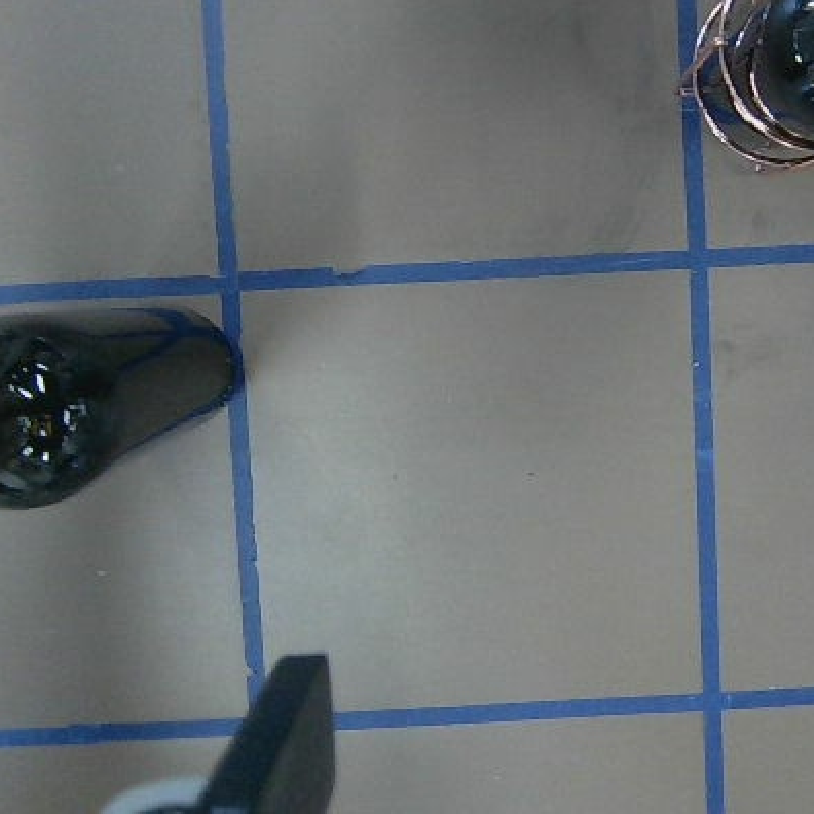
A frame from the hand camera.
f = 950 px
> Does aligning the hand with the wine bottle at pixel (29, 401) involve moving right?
no
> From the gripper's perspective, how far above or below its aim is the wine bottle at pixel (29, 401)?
up: 1.5 centimeters
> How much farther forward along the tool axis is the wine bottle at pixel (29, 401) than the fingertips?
roughly 17.0 centimeters
